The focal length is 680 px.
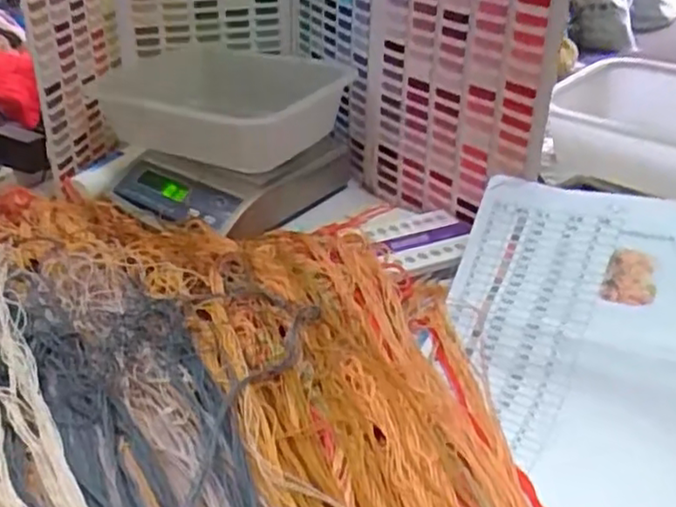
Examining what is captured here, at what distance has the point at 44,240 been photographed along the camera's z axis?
661mm

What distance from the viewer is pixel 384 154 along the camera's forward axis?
788 millimetres

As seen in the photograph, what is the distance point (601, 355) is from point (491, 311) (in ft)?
0.294

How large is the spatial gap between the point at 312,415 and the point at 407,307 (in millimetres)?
170

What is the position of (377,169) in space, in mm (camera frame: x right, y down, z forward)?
(45, -100, 812)

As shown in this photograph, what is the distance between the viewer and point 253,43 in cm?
94.4

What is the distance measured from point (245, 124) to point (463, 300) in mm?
264

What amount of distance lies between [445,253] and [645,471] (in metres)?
0.258

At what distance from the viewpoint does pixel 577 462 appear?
0.482 metres

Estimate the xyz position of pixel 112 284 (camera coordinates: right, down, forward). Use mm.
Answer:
(-199, 27, 581)

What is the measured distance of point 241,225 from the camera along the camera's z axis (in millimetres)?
705

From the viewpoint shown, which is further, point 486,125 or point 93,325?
point 486,125

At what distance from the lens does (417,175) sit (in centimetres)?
74.4

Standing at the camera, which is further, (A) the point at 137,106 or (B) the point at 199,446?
(A) the point at 137,106

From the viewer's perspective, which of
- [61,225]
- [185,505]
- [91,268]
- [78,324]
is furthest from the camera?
[61,225]

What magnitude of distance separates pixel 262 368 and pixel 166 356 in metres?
0.074

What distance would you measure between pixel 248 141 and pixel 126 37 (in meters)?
0.334

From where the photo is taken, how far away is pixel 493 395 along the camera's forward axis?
0.534 meters

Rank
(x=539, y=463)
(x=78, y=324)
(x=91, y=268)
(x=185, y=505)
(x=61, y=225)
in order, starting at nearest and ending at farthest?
(x=185, y=505) → (x=539, y=463) → (x=78, y=324) → (x=91, y=268) → (x=61, y=225)

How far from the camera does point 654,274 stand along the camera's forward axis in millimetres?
519

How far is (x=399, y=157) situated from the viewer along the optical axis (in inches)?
29.96

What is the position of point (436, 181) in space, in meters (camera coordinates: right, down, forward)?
(0.102, -0.076, 0.730)

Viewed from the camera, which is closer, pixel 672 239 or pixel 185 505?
pixel 185 505
